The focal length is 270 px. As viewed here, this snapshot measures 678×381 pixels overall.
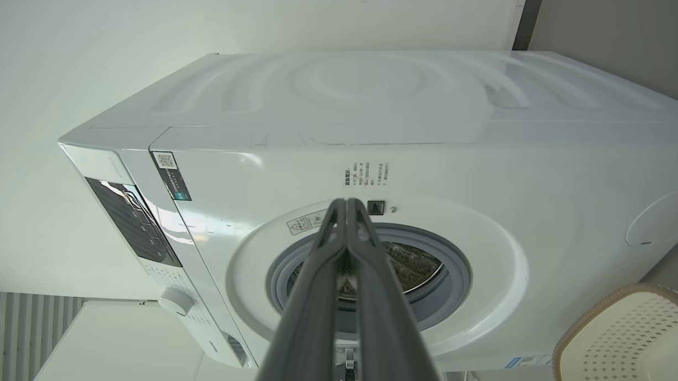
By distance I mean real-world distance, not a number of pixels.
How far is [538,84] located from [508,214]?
0.271 m

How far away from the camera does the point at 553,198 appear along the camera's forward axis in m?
0.317

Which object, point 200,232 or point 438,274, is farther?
point 438,274

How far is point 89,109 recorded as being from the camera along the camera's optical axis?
0.873 m

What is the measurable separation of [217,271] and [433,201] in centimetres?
32.6

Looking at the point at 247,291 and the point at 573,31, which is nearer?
the point at 247,291

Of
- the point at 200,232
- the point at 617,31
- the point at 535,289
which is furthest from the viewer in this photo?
the point at 617,31

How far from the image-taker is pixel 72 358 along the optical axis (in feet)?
3.874

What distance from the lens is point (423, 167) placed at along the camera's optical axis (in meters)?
0.294

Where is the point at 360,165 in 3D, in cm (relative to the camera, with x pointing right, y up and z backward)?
(2.3, 2.7, -29.3)

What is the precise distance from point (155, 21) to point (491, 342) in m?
1.143

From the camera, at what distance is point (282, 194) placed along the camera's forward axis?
320 mm

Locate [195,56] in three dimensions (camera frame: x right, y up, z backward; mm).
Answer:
(-417, 391, -794)

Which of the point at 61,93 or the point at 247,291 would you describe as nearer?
the point at 247,291

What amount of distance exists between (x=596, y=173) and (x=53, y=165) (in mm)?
1523

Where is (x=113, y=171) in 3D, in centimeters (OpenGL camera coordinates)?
(-26.1, 2.2, -31.4)

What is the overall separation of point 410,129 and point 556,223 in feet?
0.764

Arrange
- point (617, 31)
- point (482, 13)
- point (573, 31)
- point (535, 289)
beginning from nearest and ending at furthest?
point (535, 289) → point (617, 31) → point (573, 31) → point (482, 13)

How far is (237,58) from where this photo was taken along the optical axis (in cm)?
63.1

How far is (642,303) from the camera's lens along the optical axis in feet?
1.138

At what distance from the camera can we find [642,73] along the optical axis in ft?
1.458

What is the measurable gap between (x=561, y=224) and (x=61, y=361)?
1877mm

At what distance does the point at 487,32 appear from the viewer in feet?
2.460
